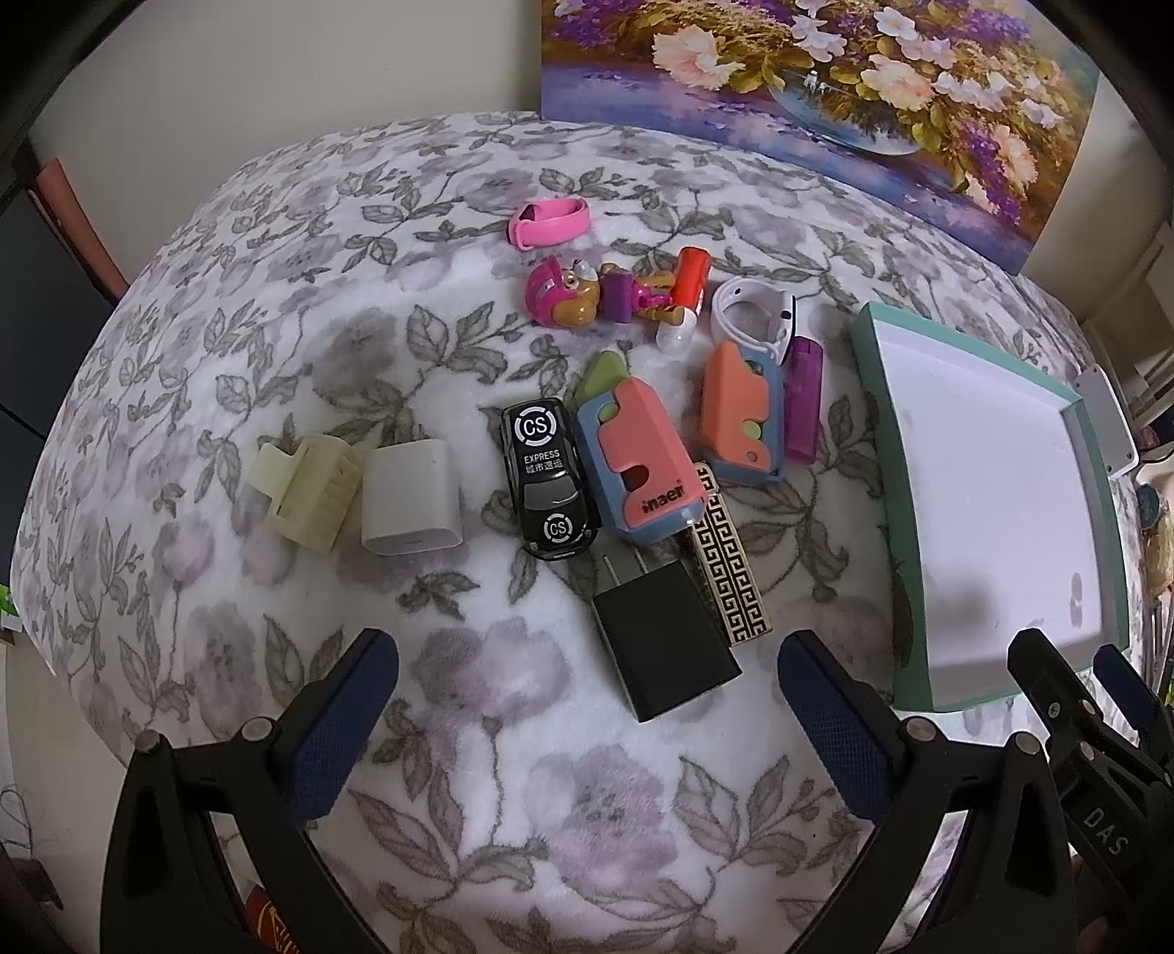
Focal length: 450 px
Input: With an aperture of 0.5 in, is the gripper wide enough for the black toy car?
a: Yes
b: No
Output: b
Input: Tell me whether the floral fleece cloth at (x=340, y=289) is left or right of the black toy car in the image.
a: left
b: right
Output: a
Input: Which is it in the photo: is the white charger block at (x=409, y=481) up or down from the floral fleece cloth at (x=340, y=289)?
a: up
b: down
Output: b
Input: Express, in the camera's frame, the shift needed to bring the white charger block at (x=409, y=481) to the location of the black toy car at (x=548, y=488): left/right, up/down, forward/back.
a: left by 2.3 in, down by 0.1 in, forward by 0.1 in
b: right by 2.3 in, down by 0.1 in, forward by 0.1 in
Output: b
